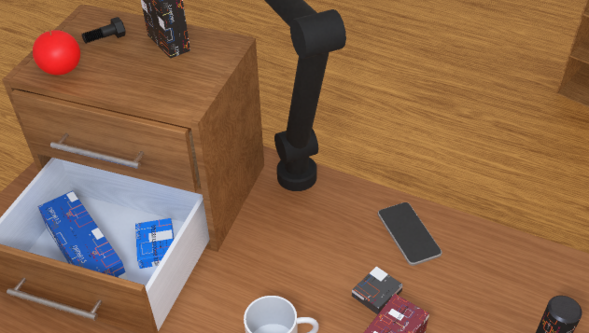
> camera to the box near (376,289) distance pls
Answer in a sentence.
The depth is 125 cm.
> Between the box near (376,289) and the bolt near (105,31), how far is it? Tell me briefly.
Around 68 cm.
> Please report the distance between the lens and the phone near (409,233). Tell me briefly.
136 cm, roughly.
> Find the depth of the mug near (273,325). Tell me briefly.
Approximately 123 cm.
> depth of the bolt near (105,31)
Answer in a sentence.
The camera is 128 cm from the bolt near (105,31).
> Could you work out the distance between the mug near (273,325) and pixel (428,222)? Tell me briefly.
Around 39 cm.
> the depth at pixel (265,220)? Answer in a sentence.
It's roughly 141 cm from the lens.
